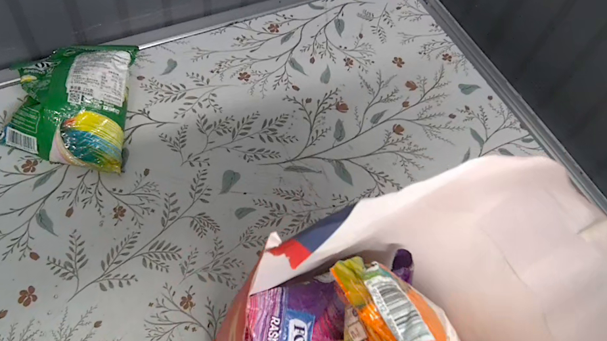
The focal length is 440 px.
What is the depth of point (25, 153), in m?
0.46
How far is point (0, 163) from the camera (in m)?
0.46
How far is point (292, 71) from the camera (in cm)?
56.3
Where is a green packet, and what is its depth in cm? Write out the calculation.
Location: (67, 121)
Edge pixels: (57, 162), (74, 46)
Apparent size = √((74 - 57)² + (162 - 46)²) = 117 px
Physical size ≈ 12.6 cm
Depth = focal length · physical size / apparent size = 440 · 12.6 / 117 = 47.4 cm
